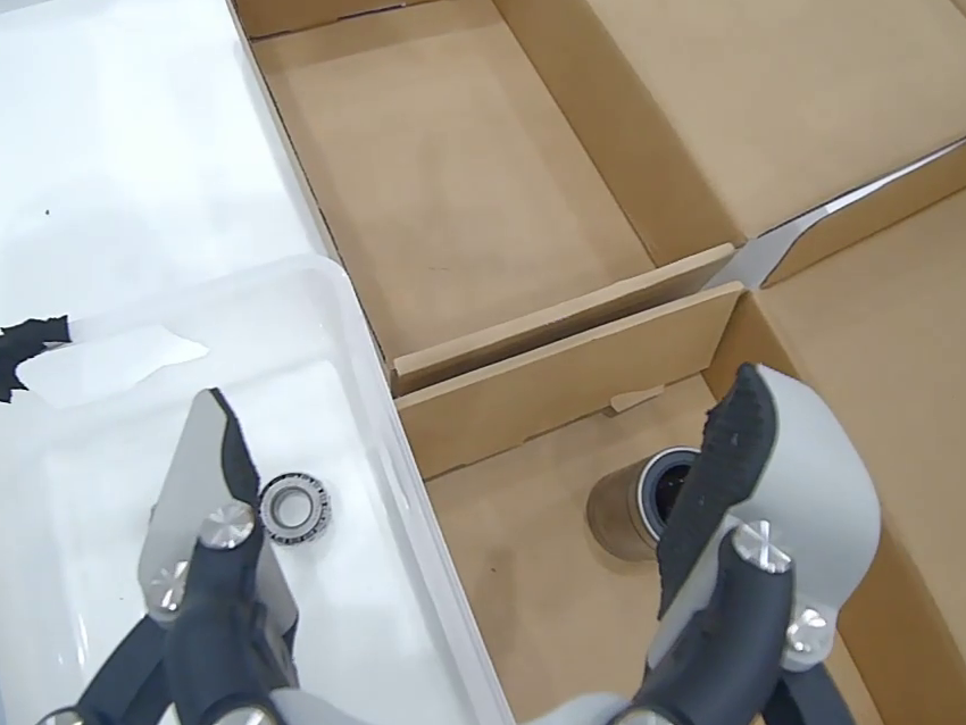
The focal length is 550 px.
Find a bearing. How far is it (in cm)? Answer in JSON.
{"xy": [298, 505], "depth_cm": 29.4}
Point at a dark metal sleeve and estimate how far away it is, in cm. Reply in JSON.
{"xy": [629, 510], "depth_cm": 25.6}
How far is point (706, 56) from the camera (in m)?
0.329
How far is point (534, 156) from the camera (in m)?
0.384
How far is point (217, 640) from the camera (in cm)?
7.2
